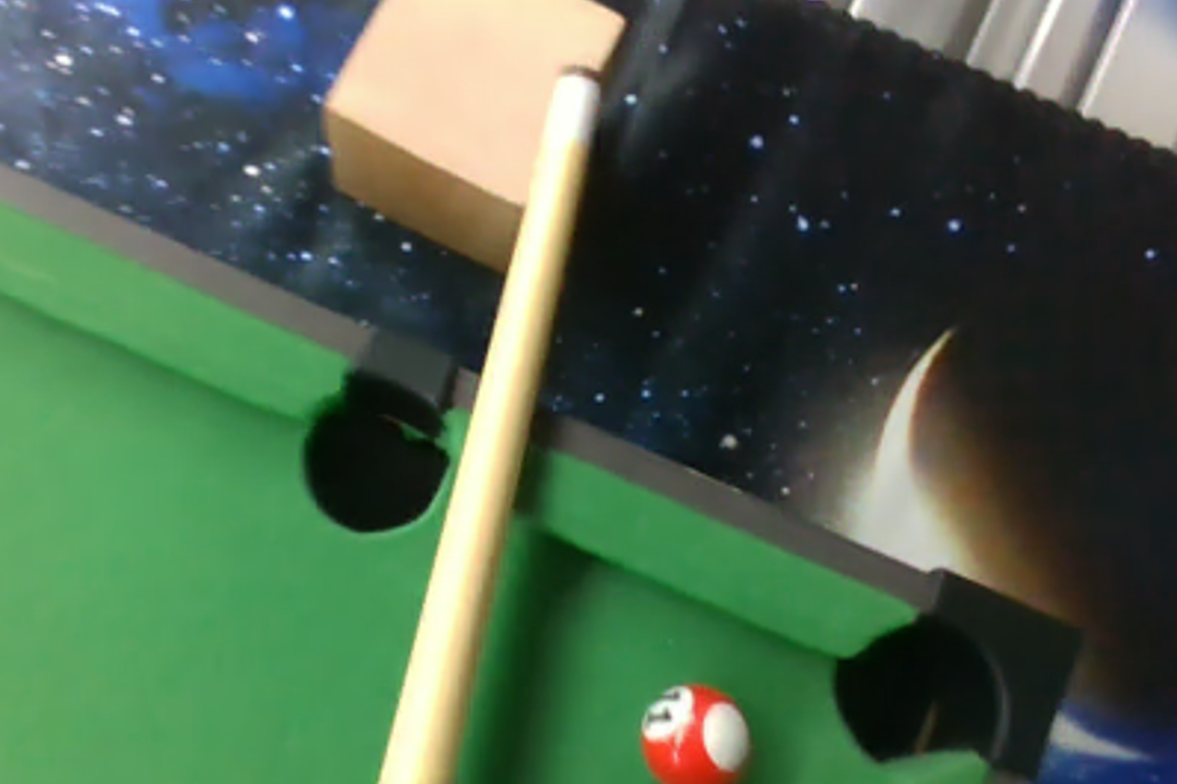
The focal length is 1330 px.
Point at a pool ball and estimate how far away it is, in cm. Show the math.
Location: (699, 741)
Edges: (643, 741), (749, 741)
Apparent span = 749 - 643 = 106 px
Actual span: about 2.4 cm
Depth = focal length * actual span / apparent span = 1330 * 2.4 / 106 = 30.1 cm
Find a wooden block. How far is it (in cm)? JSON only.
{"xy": [468, 75], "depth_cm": 34.2}
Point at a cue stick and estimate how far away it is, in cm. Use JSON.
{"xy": [483, 471], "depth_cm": 30.3}
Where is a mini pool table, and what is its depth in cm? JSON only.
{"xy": [4, 646], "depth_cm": 31.7}
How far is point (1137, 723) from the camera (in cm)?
38.9
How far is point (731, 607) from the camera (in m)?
0.32
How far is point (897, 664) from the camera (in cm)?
34.2
